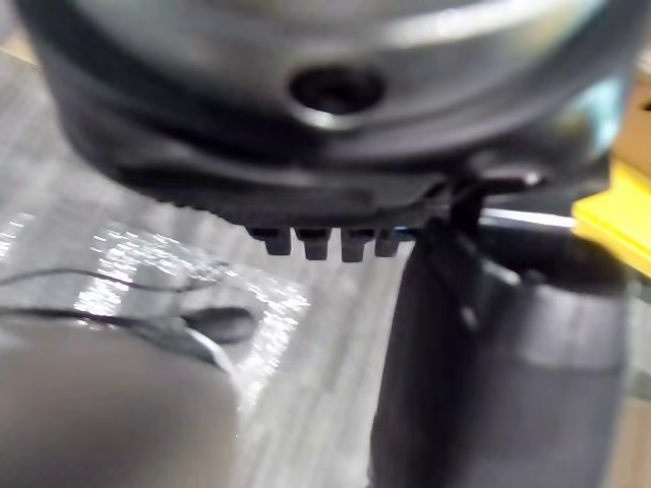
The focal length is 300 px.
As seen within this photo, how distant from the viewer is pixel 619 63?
0.038 meters

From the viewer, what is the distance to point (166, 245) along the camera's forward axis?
579mm

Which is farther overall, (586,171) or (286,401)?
(286,401)

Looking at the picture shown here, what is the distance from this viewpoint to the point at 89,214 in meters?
0.554

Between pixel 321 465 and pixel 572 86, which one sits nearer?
pixel 572 86

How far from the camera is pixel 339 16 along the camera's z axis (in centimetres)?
3.8

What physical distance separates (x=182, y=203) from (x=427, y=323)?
0.182ft

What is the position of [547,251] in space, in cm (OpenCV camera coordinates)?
(3.6, -0.1, 5.2)

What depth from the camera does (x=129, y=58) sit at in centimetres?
4.0

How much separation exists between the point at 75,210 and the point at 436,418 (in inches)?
27.78

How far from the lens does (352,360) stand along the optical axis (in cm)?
67.5

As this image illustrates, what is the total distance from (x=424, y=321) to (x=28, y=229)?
0.735 metres

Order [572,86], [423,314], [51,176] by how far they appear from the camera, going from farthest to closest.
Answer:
[51,176], [423,314], [572,86]

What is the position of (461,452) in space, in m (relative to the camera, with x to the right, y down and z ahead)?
(0.022, 0.034, 0.054)

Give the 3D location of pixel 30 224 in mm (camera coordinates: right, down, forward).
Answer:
(-543, -61, 532)

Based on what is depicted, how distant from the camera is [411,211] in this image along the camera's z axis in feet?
0.213

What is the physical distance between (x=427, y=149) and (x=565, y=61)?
1.9 centimetres

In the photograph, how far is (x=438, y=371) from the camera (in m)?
0.057

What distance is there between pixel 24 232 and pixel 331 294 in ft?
1.856

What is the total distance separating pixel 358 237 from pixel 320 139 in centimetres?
8.4

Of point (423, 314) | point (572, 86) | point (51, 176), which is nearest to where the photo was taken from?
point (572, 86)

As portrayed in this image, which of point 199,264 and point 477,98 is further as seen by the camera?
point 199,264

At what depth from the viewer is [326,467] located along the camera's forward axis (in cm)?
64.8
